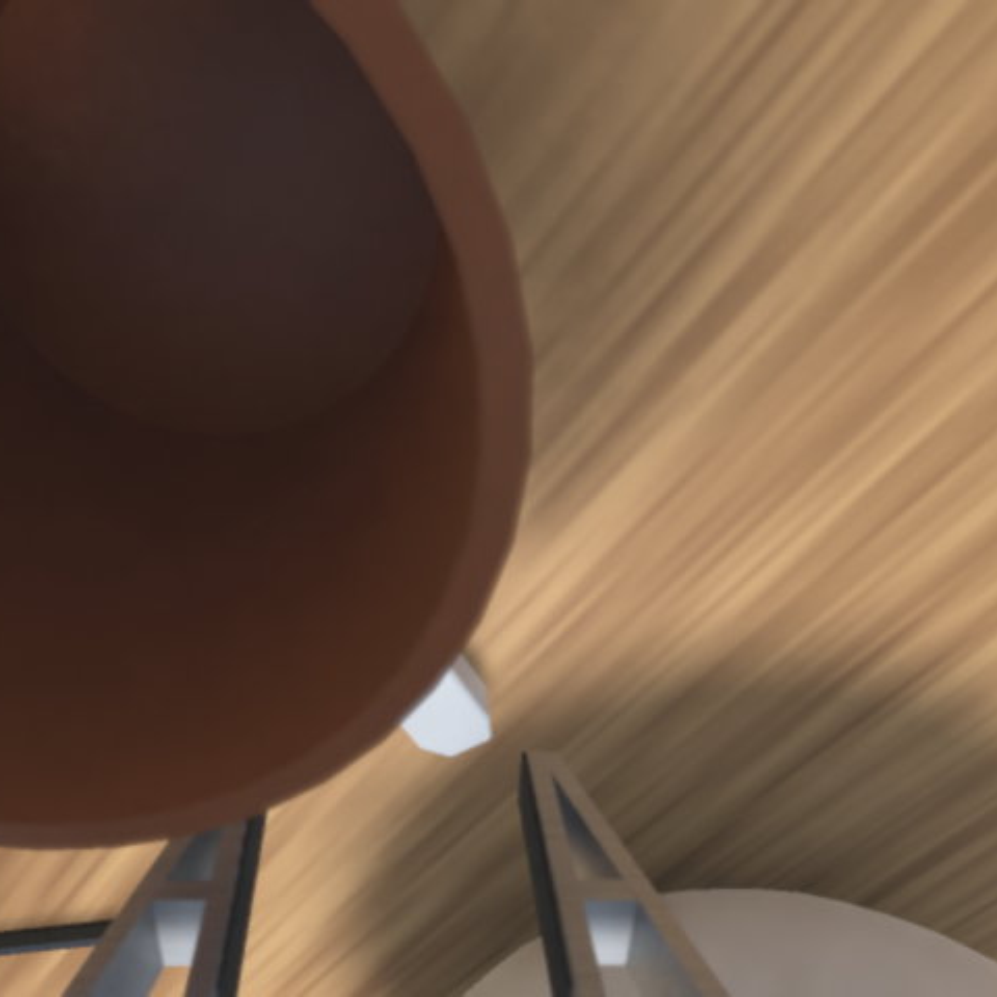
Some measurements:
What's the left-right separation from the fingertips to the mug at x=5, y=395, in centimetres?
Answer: left: 5.3 cm
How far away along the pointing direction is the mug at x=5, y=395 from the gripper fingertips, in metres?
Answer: approximately 0.020 m
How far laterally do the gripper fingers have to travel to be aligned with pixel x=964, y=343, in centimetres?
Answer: right: 8.6 cm
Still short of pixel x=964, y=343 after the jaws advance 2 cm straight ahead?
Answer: yes
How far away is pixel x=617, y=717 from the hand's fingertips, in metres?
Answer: approximately 0.063 m
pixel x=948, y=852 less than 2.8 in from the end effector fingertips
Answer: no
